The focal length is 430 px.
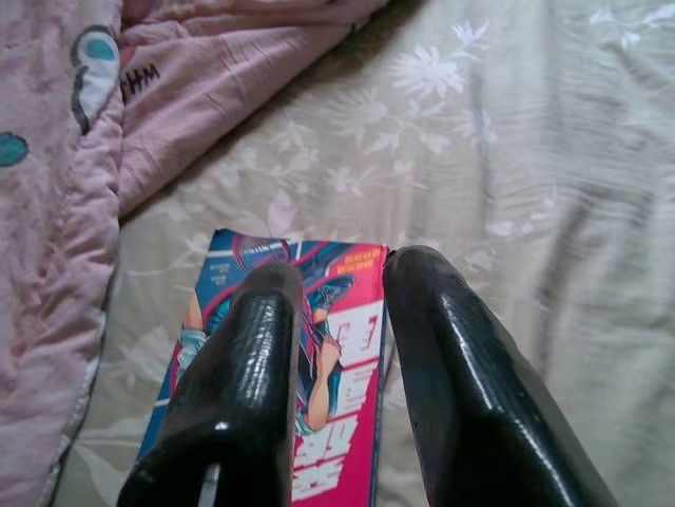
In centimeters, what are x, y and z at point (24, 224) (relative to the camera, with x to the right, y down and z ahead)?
(-25.3, -2.1, 34.4)

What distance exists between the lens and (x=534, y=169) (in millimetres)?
404

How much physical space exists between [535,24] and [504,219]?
32.1 centimetres

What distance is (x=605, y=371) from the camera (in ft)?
0.97

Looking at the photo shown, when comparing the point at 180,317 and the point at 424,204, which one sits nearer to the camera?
the point at 180,317

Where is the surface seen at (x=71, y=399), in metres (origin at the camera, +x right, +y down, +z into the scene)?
(-0.182, 0.104, 0.292)

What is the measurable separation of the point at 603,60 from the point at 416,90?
0.756 ft

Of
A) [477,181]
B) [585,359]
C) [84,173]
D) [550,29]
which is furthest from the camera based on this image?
[550,29]

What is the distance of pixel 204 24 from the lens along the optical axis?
0.47 meters

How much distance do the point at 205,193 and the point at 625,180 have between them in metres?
0.40

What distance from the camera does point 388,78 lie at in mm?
490

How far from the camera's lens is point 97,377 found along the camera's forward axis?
0.31 meters

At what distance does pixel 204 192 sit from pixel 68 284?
0.14m

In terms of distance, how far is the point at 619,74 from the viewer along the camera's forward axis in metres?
0.47

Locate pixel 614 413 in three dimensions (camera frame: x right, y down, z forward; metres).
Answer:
(0.191, 0.110, 0.280)

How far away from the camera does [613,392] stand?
0.944 feet

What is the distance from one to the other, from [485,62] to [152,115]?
38.3 cm

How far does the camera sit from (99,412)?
29.7 cm

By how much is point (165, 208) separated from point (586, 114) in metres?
0.45

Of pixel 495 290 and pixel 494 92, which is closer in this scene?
pixel 495 290

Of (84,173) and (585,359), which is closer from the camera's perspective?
(585,359)

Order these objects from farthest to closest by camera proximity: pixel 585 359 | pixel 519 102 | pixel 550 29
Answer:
pixel 550 29 > pixel 519 102 > pixel 585 359

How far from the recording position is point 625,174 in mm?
397
